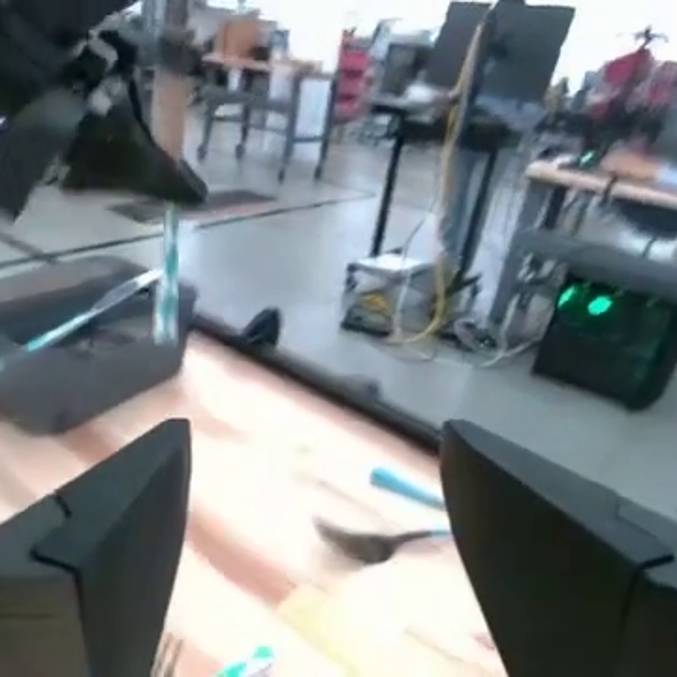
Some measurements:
The dark bin @ (x=64, y=358) lies to the gripper's left.
The forward offset of the dark bin @ (x=64, y=358) from the gripper's fingertips along the approach axis is 334mm.
